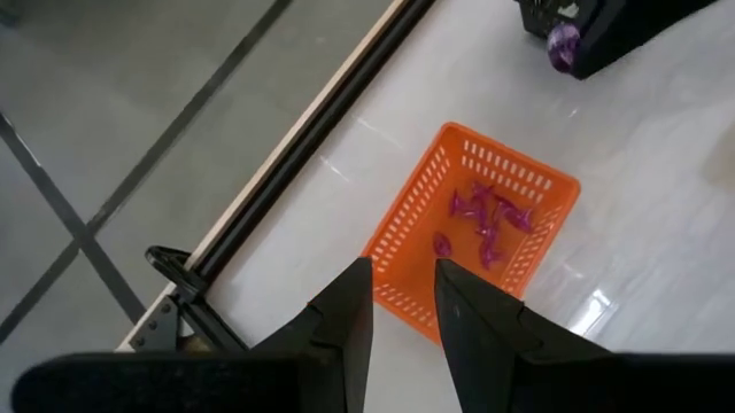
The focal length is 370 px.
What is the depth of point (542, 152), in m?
0.331
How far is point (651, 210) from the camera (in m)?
0.298
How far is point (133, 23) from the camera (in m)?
1.858
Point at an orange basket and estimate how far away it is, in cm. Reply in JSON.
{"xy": [465, 158], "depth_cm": 32.7}
